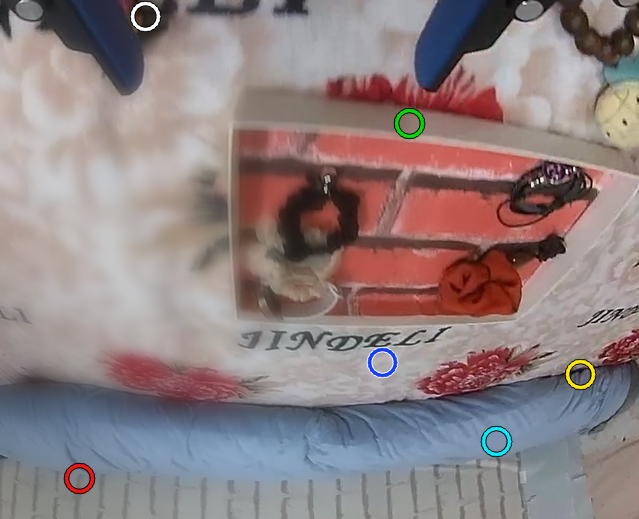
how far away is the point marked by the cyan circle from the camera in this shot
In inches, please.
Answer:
33.9 in
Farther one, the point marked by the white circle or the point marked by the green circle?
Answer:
The point marked by the green circle
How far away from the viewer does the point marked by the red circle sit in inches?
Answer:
37.2 in
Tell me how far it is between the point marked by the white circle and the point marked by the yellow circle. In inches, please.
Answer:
47.3 in
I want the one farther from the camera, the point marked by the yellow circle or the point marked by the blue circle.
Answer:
The point marked by the yellow circle
